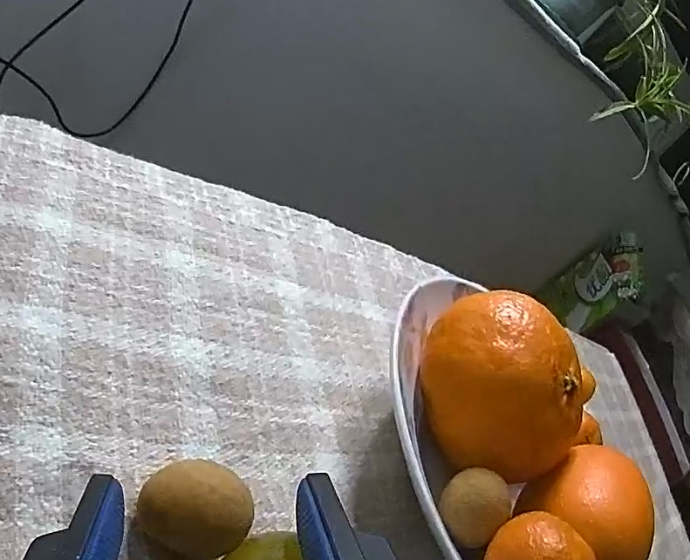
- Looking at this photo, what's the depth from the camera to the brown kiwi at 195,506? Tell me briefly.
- Looks like 112 mm.
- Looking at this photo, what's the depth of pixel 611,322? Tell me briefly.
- Looks like 942 mm.
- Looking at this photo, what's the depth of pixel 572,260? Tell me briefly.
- Looks like 965 mm.
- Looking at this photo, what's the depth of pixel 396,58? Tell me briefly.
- Looks like 529 mm.
